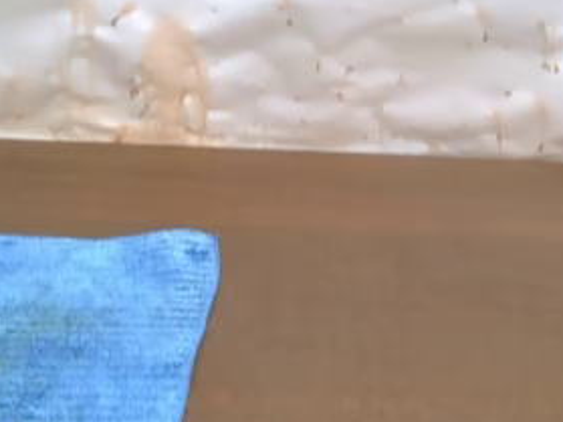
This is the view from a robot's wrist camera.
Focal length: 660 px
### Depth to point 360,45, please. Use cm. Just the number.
58.4

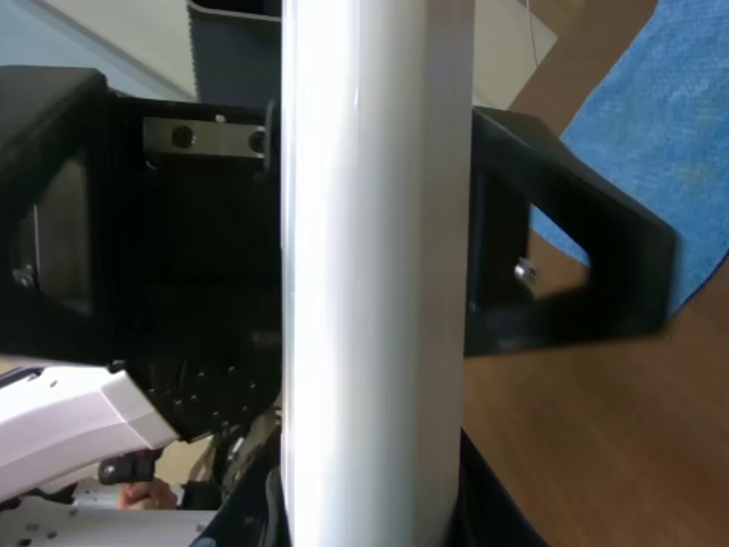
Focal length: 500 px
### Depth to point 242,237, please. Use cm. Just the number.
14.3

